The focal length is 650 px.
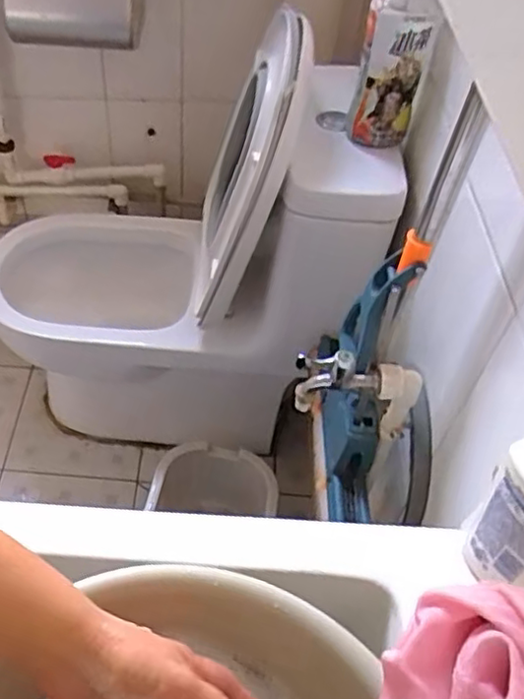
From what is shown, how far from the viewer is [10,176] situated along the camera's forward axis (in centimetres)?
172.6

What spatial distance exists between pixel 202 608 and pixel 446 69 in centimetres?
81.2

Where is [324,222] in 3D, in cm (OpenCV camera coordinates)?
(8.2, -17.8, 96.2)

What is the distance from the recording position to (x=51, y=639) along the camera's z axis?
12.62 inches

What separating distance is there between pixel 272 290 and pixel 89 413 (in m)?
0.590

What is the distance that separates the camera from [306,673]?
466 mm

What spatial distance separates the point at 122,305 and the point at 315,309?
1.604 feet

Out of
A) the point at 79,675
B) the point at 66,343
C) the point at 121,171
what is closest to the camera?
the point at 79,675

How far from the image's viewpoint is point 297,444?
1.573m

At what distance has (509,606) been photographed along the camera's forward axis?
0.594ft

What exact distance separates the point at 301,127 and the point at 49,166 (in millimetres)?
902

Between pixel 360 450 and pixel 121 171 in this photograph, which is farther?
pixel 121 171

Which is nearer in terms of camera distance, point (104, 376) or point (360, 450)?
point (360, 450)

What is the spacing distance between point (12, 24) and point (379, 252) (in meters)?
0.998

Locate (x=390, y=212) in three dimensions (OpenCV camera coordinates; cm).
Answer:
(16.5, -18.2, 92.8)

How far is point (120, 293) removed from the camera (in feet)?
4.646

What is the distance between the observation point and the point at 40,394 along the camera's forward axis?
5.086ft

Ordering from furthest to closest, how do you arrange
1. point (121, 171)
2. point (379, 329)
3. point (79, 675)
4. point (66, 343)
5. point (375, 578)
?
1. point (121, 171)
2. point (66, 343)
3. point (379, 329)
4. point (375, 578)
5. point (79, 675)

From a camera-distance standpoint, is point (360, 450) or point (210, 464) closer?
point (360, 450)

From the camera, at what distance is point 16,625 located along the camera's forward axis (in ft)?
1.026

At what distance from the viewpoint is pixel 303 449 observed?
5.167 feet

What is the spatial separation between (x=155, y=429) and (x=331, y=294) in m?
0.562

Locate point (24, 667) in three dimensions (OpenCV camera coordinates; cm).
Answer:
(-12.9, 17.3, 32.4)
